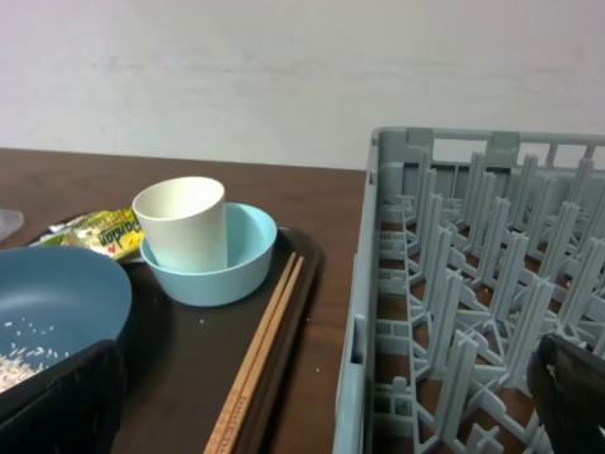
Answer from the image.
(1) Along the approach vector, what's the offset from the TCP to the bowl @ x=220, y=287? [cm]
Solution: 21.5 centimetres.
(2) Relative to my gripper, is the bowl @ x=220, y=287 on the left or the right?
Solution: It's left for the bowl @ x=220, y=287.
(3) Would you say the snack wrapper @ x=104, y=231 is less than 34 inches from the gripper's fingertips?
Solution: yes
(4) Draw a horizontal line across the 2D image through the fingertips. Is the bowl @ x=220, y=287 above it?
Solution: Yes.
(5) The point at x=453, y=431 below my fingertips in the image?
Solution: Yes.
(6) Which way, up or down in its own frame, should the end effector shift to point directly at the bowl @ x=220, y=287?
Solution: For pointing at the bowl @ x=220, y=287, the required vertical shift in the gripper's own frame is down.
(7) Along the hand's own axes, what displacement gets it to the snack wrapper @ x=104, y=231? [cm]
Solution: You'd move 20.7 centimetres to the left, 9.8 centimetres down and 27.8 centimetres forward.
